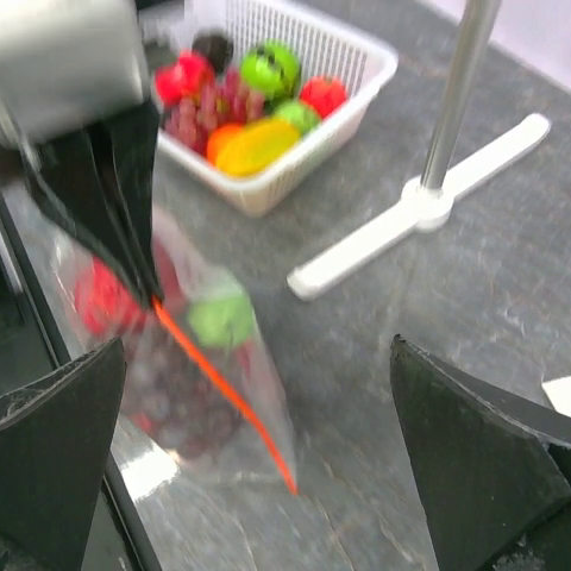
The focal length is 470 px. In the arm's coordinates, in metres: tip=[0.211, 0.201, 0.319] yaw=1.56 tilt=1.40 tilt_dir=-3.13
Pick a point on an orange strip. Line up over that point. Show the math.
Orange strip: at (165, 320)
Going straight down, the gripper lands at: (297, 484)
Gap right in the image ≈ -0.062 m
Gap up in the image ≈ 0.058 m
Image right, in the arm's axes = (cos(yaw), sin(yaw)) = (cos(1.56), sin(1.56)) = (0.011, 1.000)
Image up, in the arm's axes = (-sin(yaw), cos(yaw)) = (-1.000, 0.011)
Move = gap right · image right + gap up · image up = -0.062 · (0.011, 1.000) + 0.058 · (-1.000, 0.011) = (-0.059, -0.061) m
Target = tip + move = (0.211, 0.201) + (-0.059, -0.061) = (0.152, 0.140) m
Distance to move = √((-0.059)² + (-0.061)²) = 0.085 m
Already lined up (within 0.02 m)? 0.085 ≥ 0.02, so no
